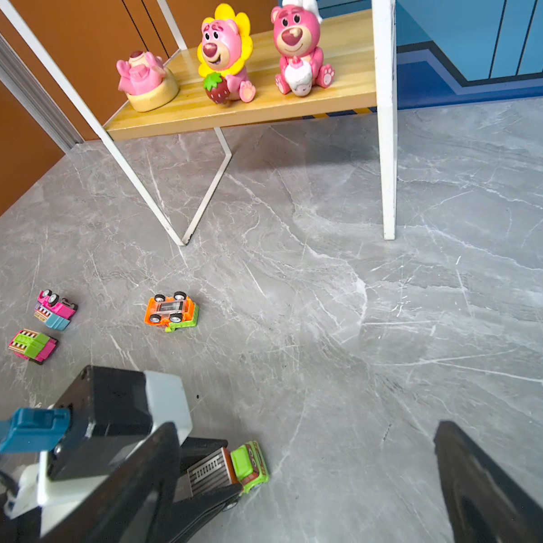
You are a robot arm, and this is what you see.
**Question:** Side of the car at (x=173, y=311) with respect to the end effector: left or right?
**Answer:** Looks like left.

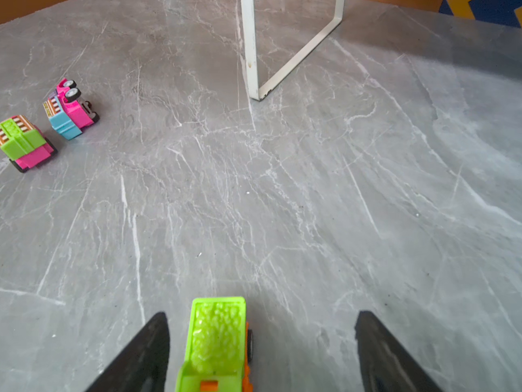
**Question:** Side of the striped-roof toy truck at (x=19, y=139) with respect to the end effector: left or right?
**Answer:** Looks like left.

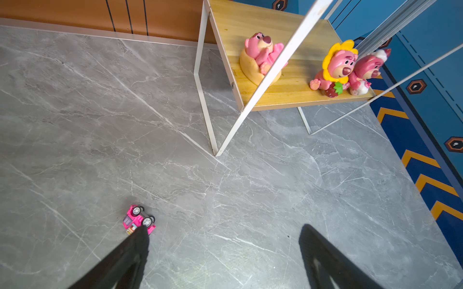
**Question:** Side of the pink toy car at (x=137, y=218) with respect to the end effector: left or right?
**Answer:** Looks like left.

